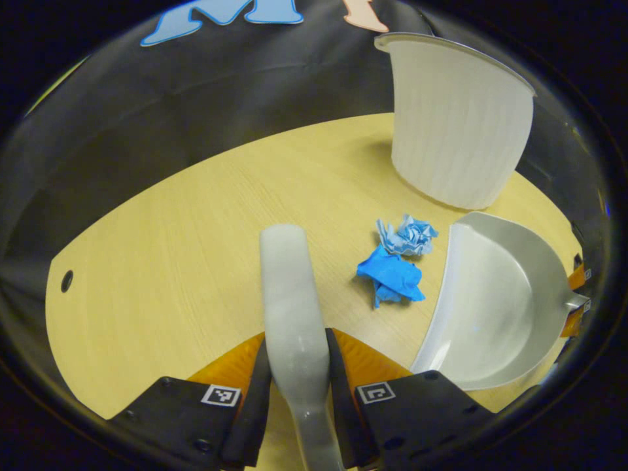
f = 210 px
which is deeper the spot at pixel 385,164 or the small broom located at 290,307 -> spot at pixel 385,164
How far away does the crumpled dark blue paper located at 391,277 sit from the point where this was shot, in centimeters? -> 15.3
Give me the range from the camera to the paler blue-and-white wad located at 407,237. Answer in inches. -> 7.3
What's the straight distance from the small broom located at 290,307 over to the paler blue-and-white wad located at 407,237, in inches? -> 5.2
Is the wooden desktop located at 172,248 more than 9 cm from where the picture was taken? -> yep
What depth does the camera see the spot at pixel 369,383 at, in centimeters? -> 7.0
